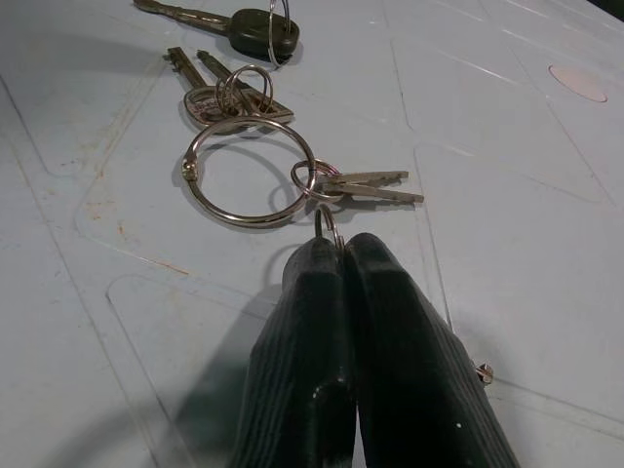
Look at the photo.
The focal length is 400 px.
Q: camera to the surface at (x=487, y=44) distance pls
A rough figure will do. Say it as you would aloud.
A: twenty-eight centimetres
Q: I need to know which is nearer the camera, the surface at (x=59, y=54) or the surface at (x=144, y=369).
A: the surface at (x=144, y=369)
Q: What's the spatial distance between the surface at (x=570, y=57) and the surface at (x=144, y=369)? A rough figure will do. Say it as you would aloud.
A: thirty-seven centimetres
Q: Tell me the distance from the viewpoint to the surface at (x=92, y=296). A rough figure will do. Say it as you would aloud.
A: nine centimetres
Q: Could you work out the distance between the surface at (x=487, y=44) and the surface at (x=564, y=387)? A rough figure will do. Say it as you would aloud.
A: twenty-four centimetres
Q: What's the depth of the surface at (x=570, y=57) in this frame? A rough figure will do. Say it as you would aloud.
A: thirty-two centimetres
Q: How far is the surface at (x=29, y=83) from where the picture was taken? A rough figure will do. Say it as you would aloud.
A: thirteen centimetres
